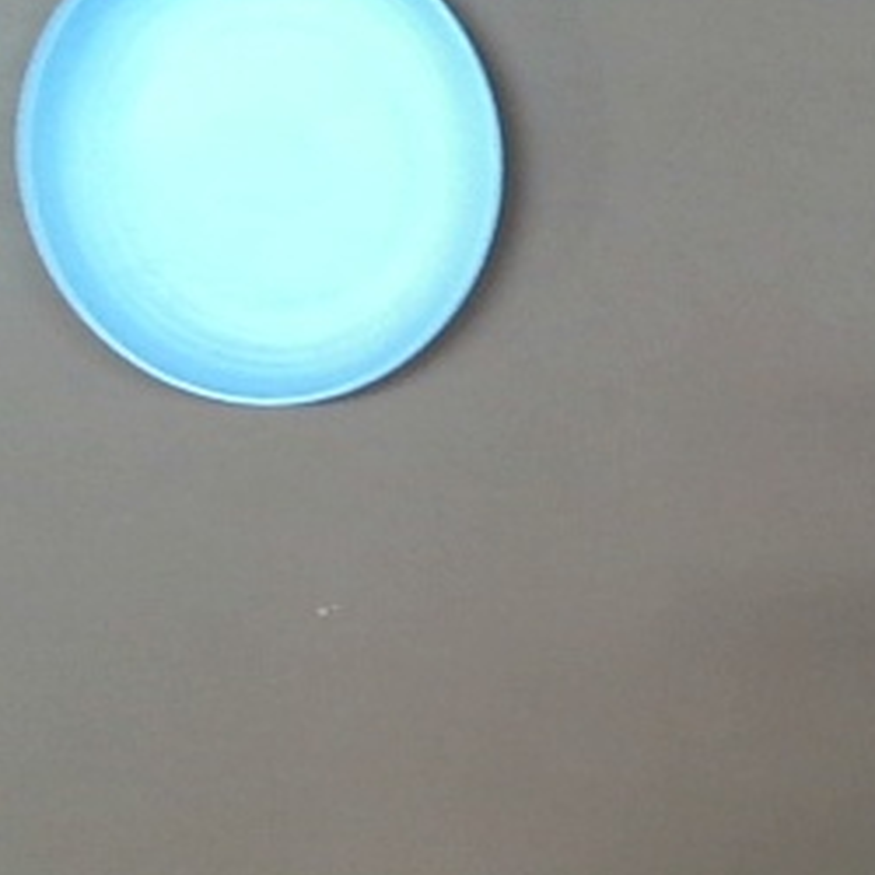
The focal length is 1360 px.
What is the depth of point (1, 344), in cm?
59.5
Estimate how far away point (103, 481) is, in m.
0.607
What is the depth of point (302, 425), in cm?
59.9
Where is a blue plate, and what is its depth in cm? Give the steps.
Pixel: (257, 103)
Edges: (19, 157), (502, 157)
Size in pixels = 502 − 19 = 483 px
Actual size ≈ 20.0 cm
Distance from the camera = focal length × actual size / size in pixels = 1360 × 20.0 / 483 = 56.3 cm
